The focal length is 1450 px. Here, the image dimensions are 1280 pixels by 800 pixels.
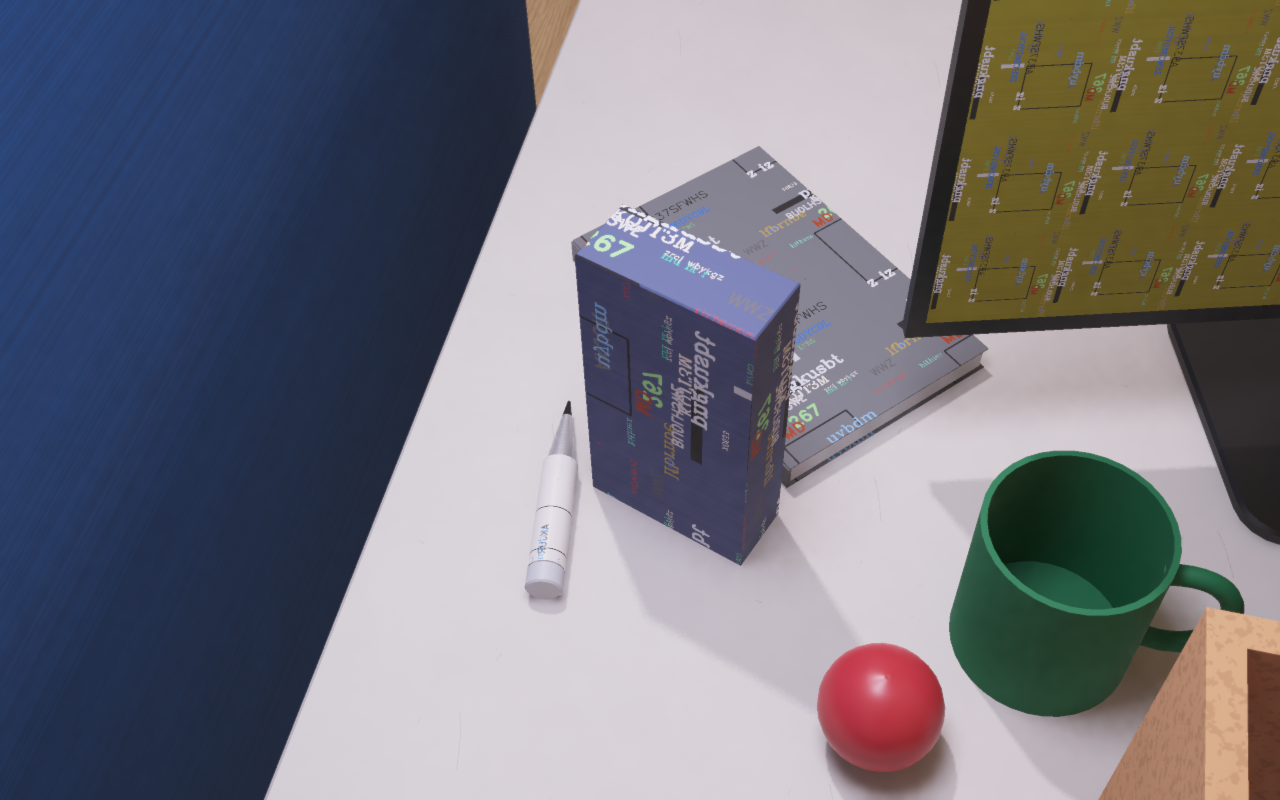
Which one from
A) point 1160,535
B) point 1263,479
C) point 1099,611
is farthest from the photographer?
point 1263,479

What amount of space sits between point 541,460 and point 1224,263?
0.35m

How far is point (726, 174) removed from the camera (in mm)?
884

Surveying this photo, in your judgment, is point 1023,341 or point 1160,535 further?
point 1023,341

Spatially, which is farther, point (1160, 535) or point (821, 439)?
point (821, 439)

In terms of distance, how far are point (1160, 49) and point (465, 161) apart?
2.385 feet

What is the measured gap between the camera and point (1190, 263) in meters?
0.68

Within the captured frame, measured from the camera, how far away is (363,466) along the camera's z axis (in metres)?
1.07

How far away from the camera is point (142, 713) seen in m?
0.78

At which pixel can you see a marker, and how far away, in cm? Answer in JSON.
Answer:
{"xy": [553, 514], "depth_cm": 72.8}

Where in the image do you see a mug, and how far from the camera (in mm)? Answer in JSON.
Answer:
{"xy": [1073, 559], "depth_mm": 711}

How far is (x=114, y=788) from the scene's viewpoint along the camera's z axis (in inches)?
30.02

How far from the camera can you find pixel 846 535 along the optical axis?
2.425 ft

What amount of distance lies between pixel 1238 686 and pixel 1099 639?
177 millimetres

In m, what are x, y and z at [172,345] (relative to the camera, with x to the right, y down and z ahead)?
(-0.242, -0.028, 0.749)

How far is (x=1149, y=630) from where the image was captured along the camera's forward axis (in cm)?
67.1

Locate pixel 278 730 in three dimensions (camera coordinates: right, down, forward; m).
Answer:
(-0.247, 0.226, 0.986)

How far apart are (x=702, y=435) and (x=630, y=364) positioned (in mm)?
47

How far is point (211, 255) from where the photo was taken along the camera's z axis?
777 mm
